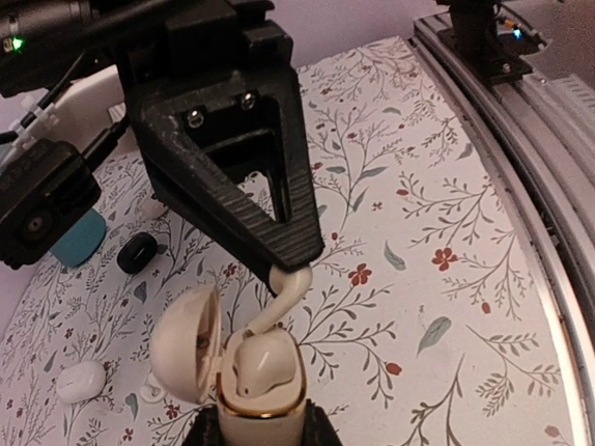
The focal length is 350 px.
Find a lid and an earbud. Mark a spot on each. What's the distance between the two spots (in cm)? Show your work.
Lid: at (186, 335), depth ≈ 7.7 cm
Earbud: at (264, 361), depth ≈ 7.8 cm
Difference across the image ≈ 1.9 cm
Depth difference = 7.8 - 7.7 = 0.1 cm
Distance = √(difference across the image² + depth difference²) = √(1.9² + 0.1²) = 1.9 cm
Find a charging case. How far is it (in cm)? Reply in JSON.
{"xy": [191, 362], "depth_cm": 7.2}
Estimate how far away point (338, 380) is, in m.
0.21
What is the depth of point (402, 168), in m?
0.30
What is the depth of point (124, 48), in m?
0.11
